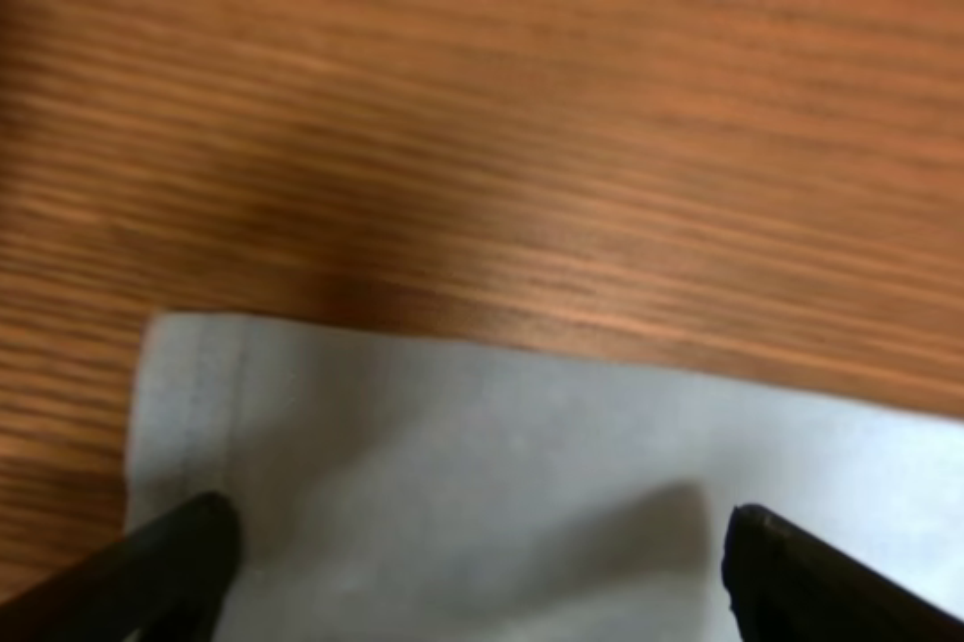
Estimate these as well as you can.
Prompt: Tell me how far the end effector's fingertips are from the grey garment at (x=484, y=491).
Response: 0.01m

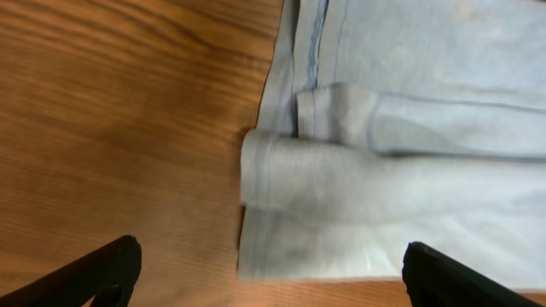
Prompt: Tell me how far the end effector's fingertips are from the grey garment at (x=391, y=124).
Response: 0.10m

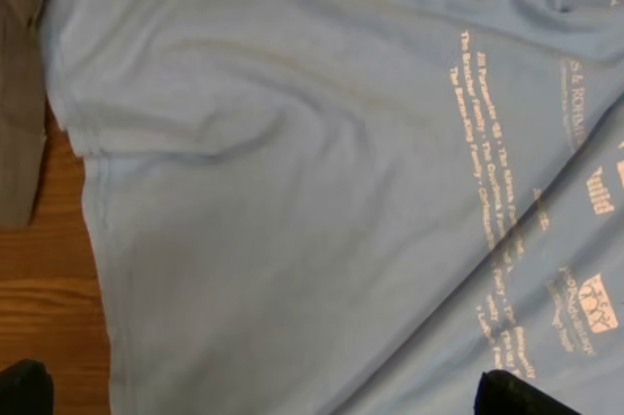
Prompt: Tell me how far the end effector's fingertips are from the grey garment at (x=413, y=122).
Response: 0.26m

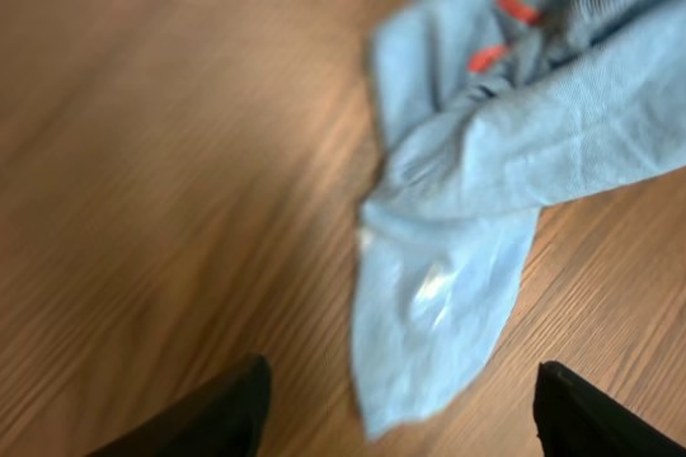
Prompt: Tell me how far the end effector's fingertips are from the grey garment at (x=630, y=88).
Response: 0.16m

